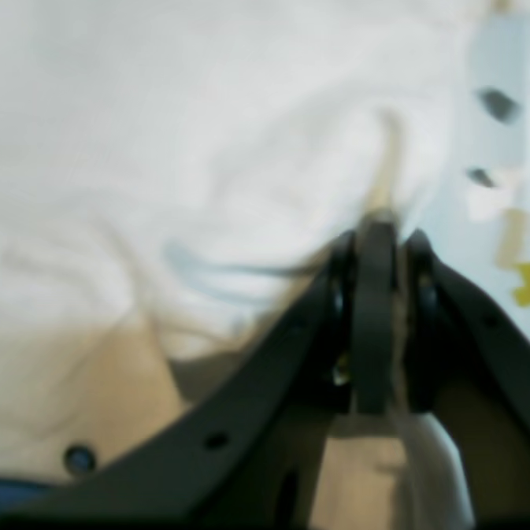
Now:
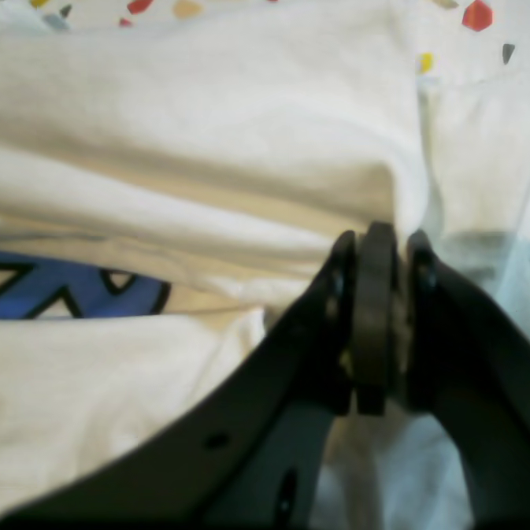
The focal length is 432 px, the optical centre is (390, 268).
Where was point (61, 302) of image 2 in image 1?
out of view
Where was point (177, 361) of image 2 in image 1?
out of view
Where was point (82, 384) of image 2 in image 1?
out of view
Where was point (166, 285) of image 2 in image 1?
out of view
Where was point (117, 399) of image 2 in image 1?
out of view
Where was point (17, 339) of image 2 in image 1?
out of view
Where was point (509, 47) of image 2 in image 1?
out of view
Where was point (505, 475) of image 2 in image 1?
on the gripper
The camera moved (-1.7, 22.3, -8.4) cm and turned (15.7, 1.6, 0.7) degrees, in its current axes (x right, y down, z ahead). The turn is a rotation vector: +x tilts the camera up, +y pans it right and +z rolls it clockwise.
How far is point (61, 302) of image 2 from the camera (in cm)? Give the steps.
Match in image 1: out of view, so can't triangulate
Depth ≈ 14.6 cm
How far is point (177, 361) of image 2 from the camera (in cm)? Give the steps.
Match in image 1: out of view, so can't triangulate
Depth ≈ 13.5 cm
